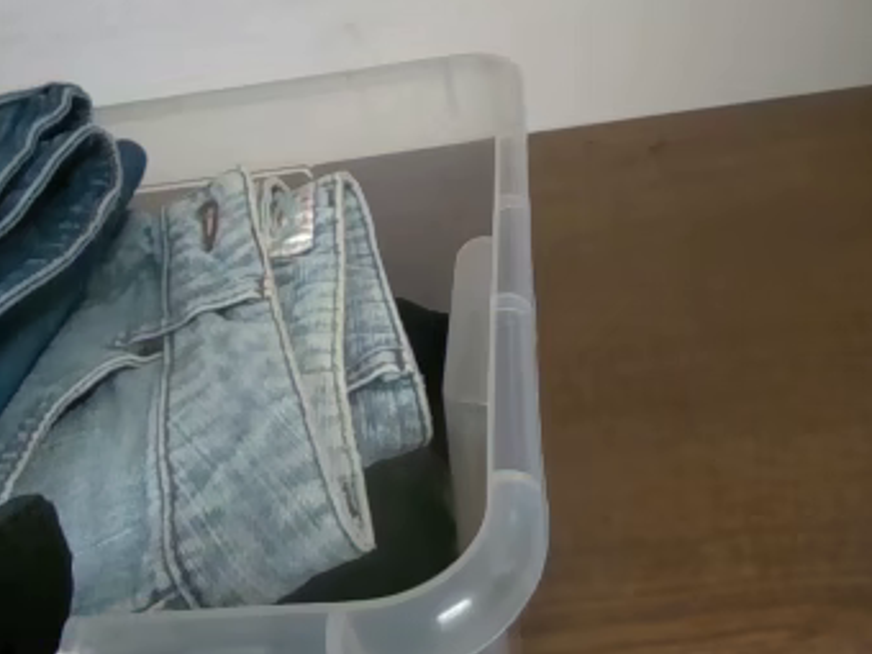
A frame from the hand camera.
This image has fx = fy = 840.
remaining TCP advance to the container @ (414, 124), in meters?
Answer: about 0.286m
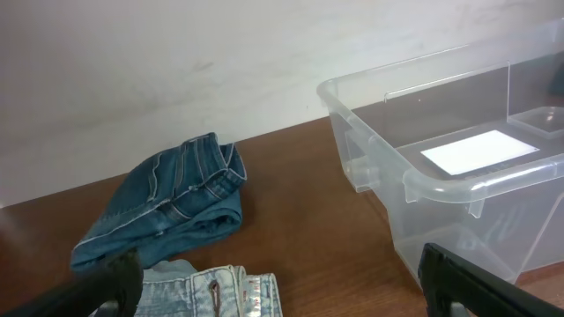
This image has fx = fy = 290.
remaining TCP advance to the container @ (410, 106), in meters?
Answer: about 0.338m
